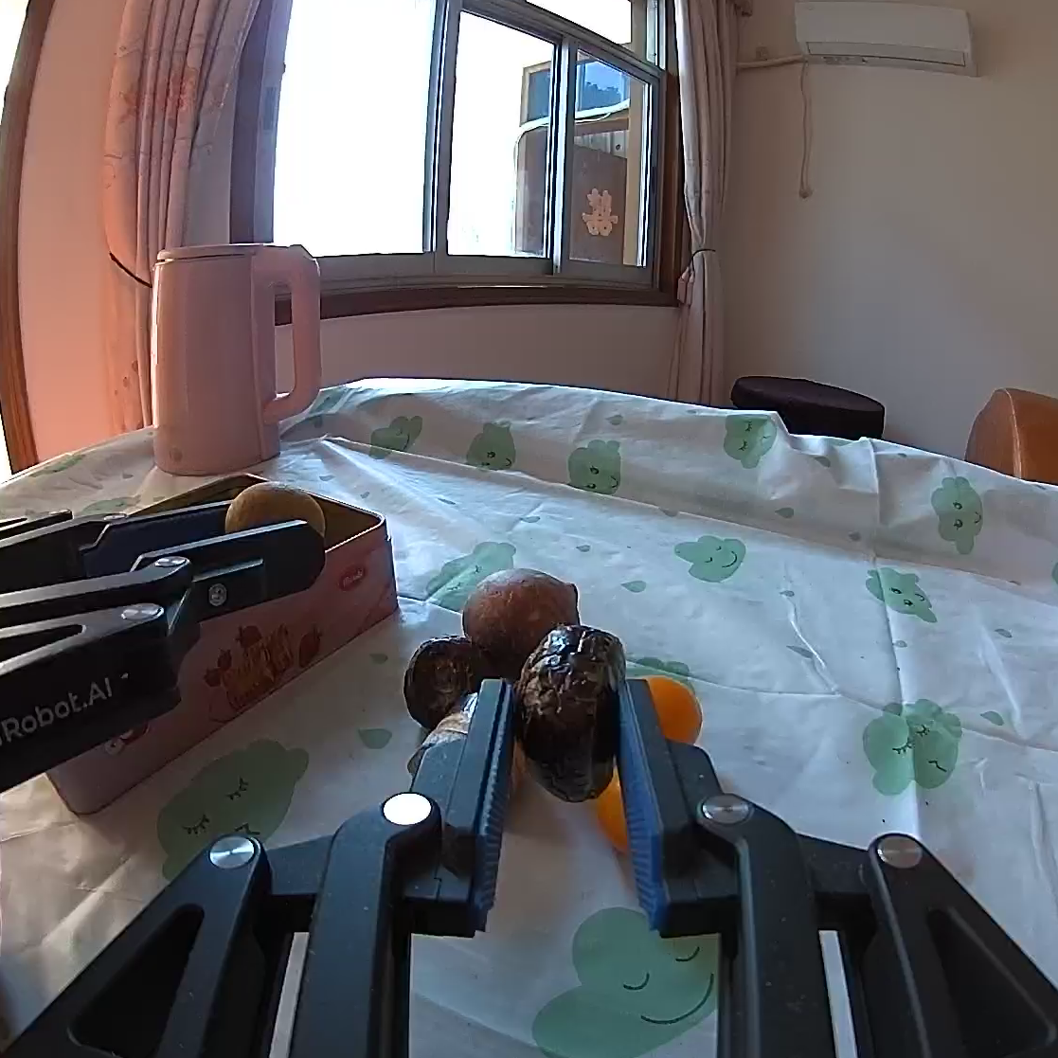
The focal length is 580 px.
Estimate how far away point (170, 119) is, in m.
0.670
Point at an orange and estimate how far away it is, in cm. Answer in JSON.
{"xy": [680, 716], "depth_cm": 18.8}
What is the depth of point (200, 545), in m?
0.117
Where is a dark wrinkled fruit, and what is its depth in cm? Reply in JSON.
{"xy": [575, 673], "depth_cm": 11.9}
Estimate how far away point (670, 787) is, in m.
0.081
